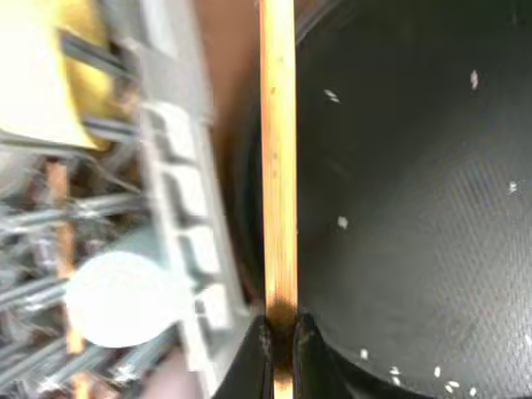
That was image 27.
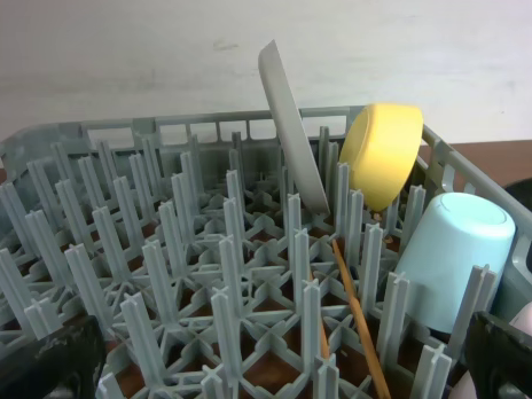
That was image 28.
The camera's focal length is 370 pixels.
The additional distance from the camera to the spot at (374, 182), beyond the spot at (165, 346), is 7.7 centimeters.
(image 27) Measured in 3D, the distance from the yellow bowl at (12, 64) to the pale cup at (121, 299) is 13.9 centimeters.
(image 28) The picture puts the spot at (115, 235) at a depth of 33.2 centimeters.
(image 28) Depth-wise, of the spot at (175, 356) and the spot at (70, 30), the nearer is the spot at (175, 356).
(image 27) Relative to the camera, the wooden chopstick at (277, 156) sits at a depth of 9.0 centimeters.
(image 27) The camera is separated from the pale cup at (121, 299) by 20.7 centimeters.
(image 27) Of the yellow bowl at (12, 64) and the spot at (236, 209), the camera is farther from the spot at (236, 209).
